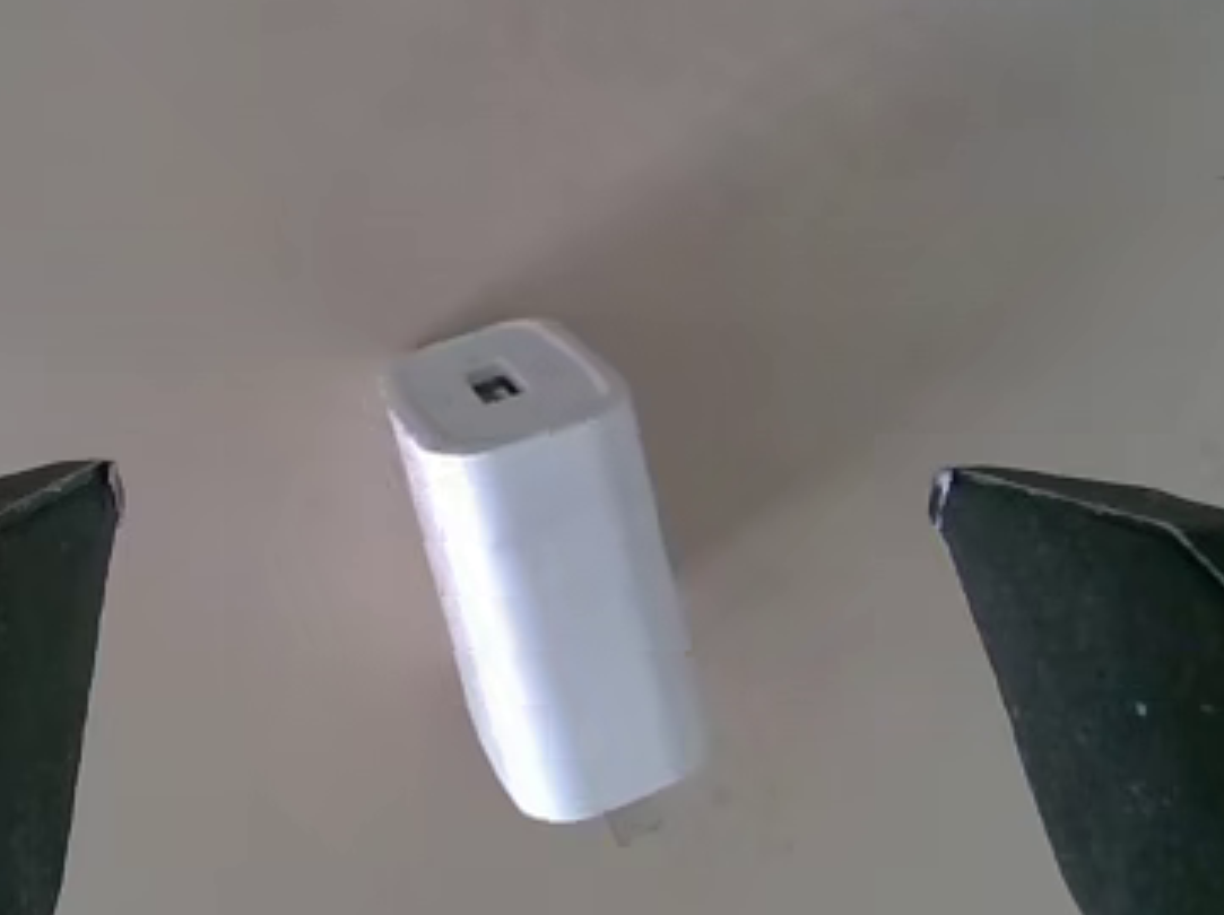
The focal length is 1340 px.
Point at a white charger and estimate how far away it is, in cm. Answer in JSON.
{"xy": [540, 564], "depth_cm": 14.4}
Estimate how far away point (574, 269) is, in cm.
17.4
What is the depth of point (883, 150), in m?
0.179
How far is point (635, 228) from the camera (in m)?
0.174
